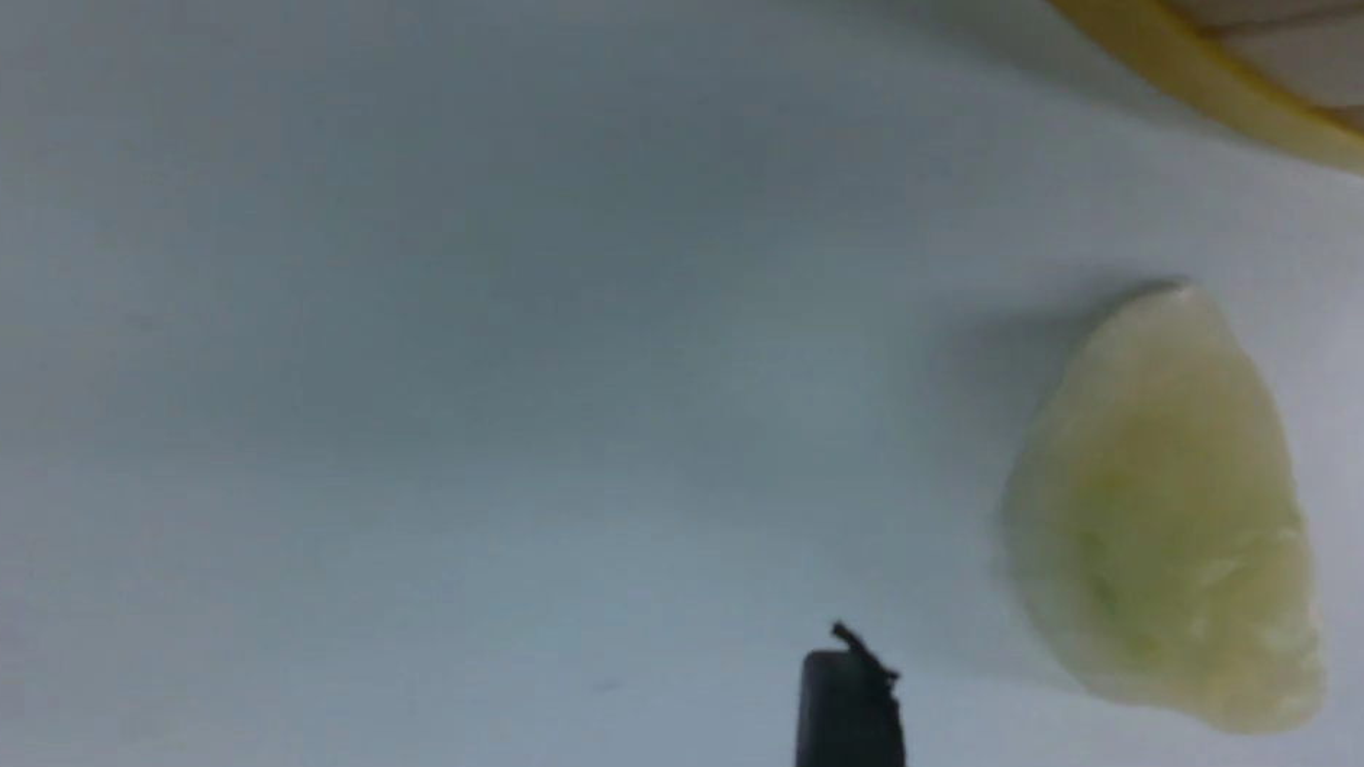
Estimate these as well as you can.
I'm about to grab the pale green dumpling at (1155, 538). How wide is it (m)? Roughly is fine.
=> 0.04m
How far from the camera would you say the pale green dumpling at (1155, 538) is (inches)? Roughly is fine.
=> 6in
